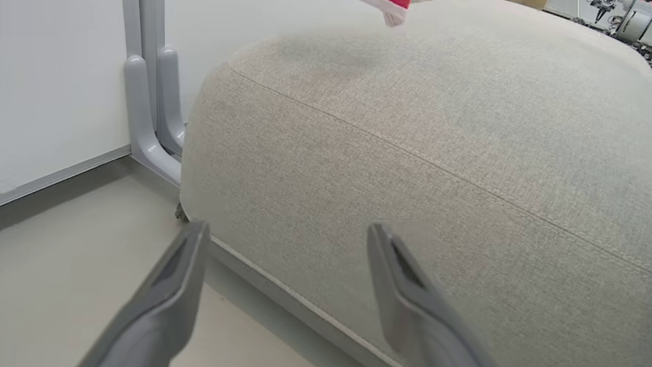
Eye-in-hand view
What is the distance between the camera and the seat at (471, 145)? Reply in plain English.
I'd say 0.369 metres.

From this vantage point, how far off is the grey post at (142, 95)? Reply in plain English.
Approximately 0.649 metres.

From the camera, how far is pixel (89, 104)? Reply in plain English.
Roughly 0.583 metres from the viewpoint.

What depth would a depth sensor at the camera report for pixel (155, 216)? Reply in plain English.
0.661 metres, roughly.

Pixel (129, 8) is how far from the camera? Reply in plain English.
Approximately 0.580 metres.

Estimate the camera's range to pixel (154, 299). Reply in plain English.
0.072 metres from the camera.

What depth would a depth sensor at the camera report for pixel (419, 225)? Reply in plain English.
Its depth is about 0.354 metres.

